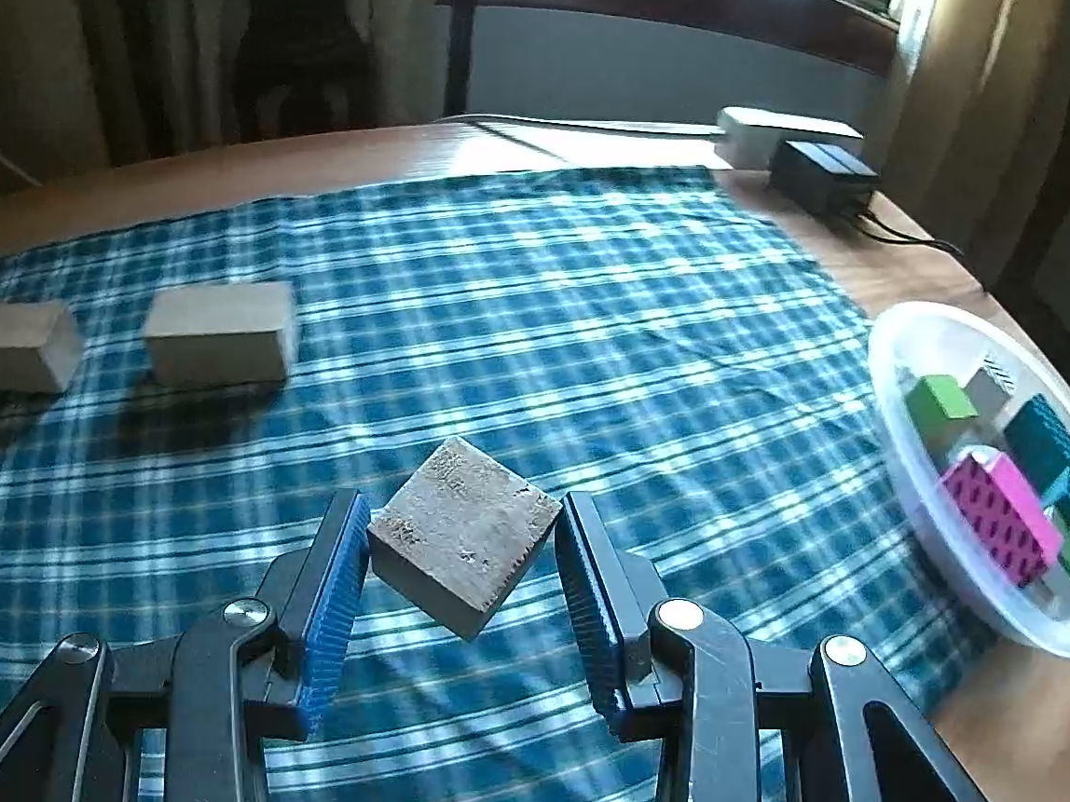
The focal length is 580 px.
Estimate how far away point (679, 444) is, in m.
0.217
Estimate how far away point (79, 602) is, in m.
0.151
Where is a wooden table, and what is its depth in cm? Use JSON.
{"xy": [21, 206], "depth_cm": 33.4}
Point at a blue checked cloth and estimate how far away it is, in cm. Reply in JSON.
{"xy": [550, 319], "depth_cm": 26.7}
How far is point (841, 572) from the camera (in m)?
0.173
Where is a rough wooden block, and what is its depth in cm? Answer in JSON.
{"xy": [462, 546], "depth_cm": 10.8}
